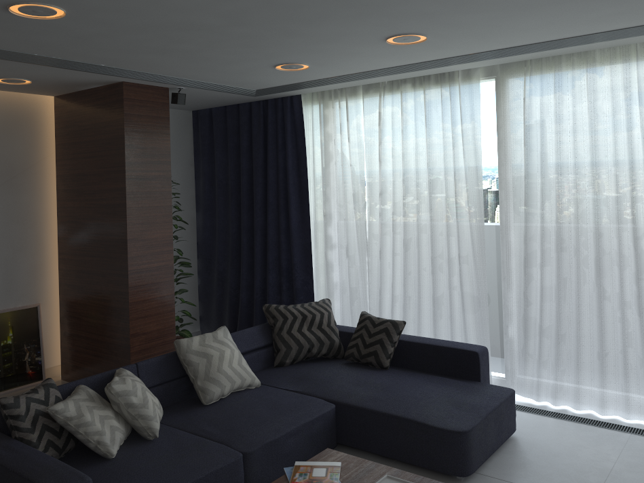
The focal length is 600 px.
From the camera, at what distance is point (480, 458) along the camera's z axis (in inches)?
141

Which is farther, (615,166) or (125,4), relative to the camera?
(615,166)

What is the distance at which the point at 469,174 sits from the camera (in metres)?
4.79

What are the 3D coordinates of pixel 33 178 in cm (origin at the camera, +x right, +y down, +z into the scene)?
(-258, -56, 532)

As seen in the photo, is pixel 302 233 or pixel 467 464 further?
pixel 302 233

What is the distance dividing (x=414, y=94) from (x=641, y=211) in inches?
77.5

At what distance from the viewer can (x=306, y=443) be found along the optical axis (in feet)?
11.9

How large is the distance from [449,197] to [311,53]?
5.79 feet

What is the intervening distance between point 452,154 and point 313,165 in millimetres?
1457

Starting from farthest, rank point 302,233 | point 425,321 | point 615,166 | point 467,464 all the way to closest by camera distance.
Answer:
point 302,233 → point 425,321 → point 615,166 → point 467,464

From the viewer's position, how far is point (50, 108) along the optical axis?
5397 mm

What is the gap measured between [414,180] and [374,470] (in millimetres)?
2785

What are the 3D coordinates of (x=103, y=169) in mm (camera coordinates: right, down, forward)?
(-1805, -596, 4907)

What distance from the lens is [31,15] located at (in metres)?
2.83

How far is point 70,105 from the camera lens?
16.9 ft

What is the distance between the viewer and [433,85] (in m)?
4.92

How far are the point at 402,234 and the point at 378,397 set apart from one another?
5.70 feet

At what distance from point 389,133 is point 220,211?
2161mm

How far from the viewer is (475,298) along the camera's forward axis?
193 inches

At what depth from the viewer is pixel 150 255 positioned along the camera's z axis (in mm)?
4965

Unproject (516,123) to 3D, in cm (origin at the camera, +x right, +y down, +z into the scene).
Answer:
(147, -90, 448)

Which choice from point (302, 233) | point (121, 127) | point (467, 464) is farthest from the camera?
point (302, 233)

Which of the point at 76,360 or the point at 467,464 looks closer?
the point at 467,464
